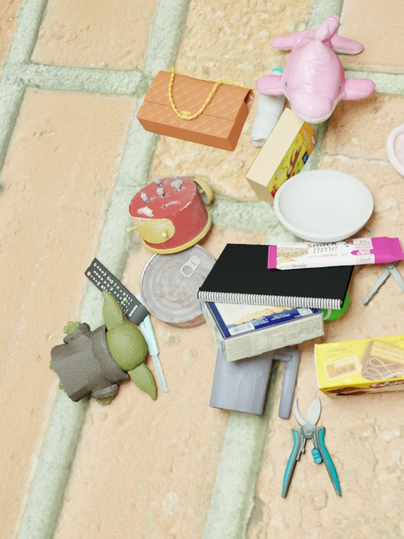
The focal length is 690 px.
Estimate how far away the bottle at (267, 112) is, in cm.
113.2
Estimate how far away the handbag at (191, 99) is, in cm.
115.8
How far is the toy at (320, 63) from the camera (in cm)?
104.9
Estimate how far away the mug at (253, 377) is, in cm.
100.2
